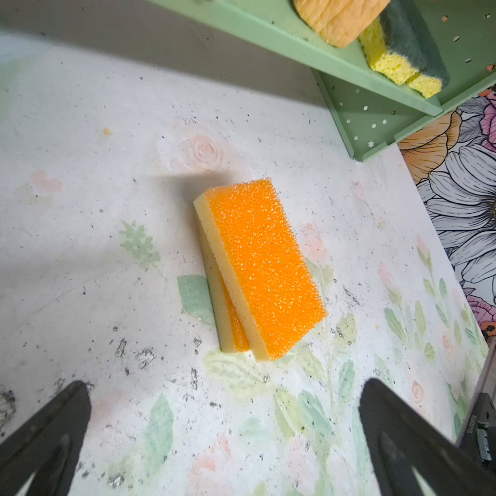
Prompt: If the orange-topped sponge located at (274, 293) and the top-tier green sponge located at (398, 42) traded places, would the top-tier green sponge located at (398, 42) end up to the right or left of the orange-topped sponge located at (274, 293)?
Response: left

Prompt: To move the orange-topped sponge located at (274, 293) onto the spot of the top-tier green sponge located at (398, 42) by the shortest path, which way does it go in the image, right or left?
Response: right

